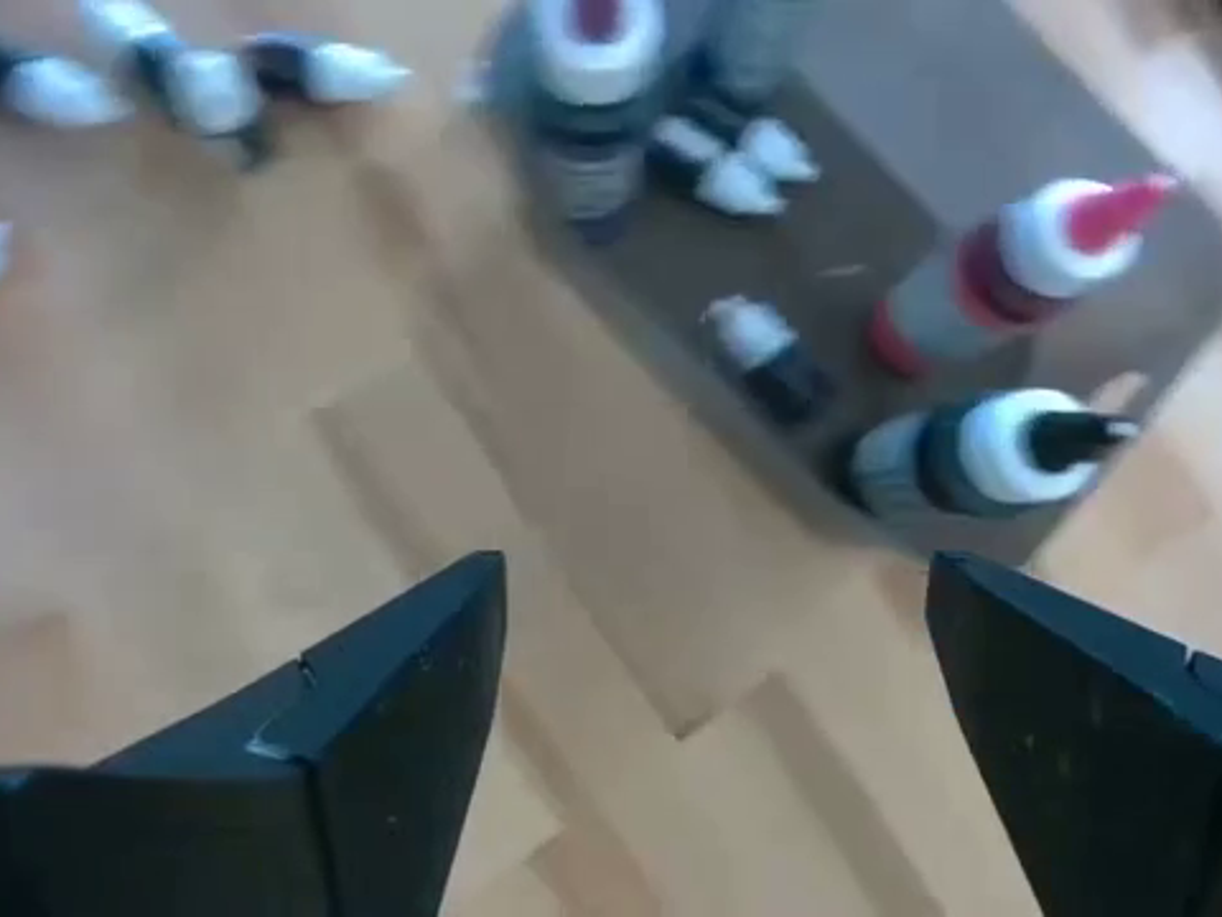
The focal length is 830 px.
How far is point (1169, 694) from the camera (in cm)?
6.8
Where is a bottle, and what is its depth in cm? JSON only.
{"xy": [983, 291], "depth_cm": 23.0}
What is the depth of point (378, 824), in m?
0.066
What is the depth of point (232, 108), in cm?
25.0
